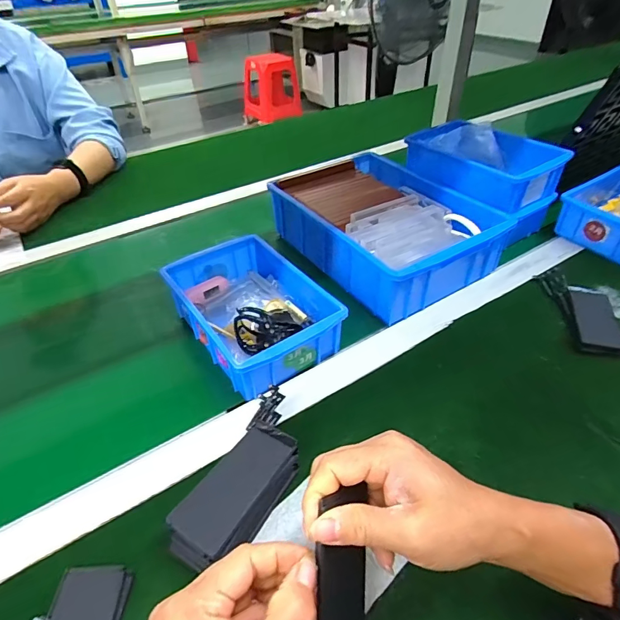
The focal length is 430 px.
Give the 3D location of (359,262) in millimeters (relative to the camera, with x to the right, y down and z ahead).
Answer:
(60, -56, 508)

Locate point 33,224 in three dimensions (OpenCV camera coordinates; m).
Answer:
(-0.454, -0.141, 0.699)

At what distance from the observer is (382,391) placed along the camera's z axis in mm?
432

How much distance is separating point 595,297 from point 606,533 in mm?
355

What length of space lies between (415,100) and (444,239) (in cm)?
69.0

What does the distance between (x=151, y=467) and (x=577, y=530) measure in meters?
0.329

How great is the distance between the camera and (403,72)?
1.440m

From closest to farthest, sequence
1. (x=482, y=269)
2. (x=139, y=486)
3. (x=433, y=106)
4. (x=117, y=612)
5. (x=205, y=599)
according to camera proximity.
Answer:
(x=205, y=599) → (x=117, y=612) → (x=139, y=486) → (x=482, y=269) → (x=433, y=106)

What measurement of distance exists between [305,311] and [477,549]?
0.325m

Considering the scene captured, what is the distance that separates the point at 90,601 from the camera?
0.296 metres

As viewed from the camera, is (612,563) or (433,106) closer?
(612,563)

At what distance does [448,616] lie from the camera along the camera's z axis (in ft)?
0.945

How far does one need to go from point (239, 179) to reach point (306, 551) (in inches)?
30.60

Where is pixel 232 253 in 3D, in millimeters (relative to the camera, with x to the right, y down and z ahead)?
(-101, -73, 550)

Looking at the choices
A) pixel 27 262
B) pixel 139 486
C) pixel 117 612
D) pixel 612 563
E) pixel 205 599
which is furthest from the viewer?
pixel 27 262

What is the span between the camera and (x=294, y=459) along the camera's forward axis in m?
0.346

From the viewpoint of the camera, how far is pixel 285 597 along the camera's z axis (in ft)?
0.708

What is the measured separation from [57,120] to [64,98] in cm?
4.8

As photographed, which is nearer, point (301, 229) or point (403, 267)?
point (403, 267)

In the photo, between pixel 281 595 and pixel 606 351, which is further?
pixel 606 351

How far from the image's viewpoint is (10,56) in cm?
79.4

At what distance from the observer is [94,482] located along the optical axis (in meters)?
0.376

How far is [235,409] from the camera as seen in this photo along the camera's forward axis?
42.5 centimetres
